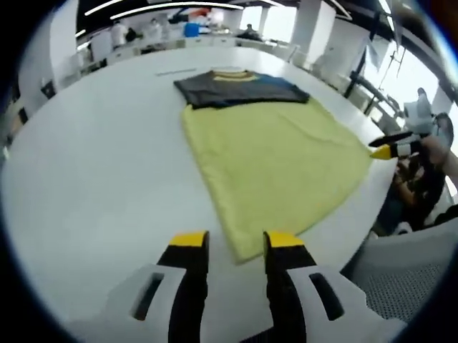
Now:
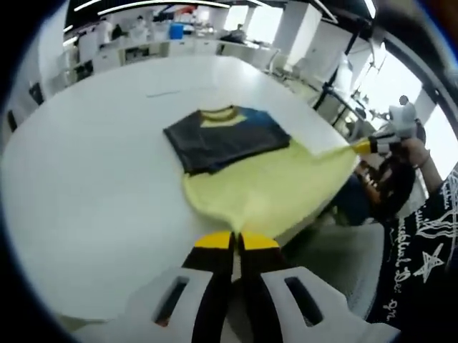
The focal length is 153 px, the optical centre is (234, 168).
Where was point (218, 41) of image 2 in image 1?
[235, 38]
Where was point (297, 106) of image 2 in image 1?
[328, 91]
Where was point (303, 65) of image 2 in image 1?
[322, 62]
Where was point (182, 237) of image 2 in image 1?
hidden
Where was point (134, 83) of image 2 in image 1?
[143, 66]
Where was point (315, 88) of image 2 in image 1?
[336, 88]
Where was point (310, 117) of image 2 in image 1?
[344, 103]
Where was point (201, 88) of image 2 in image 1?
[219, 66]
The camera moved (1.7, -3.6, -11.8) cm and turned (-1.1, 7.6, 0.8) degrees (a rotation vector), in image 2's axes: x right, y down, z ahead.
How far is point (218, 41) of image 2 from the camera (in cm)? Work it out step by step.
Same point in image 1: (235, 38)
Lens distortion: too large to triangulate
Depth by eye: about 182.4 cm
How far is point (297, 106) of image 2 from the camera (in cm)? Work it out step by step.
Same point in image 1: (328, 91)
Lens distortion: too large to triangulate
Depth by eye: about 62.9 cm
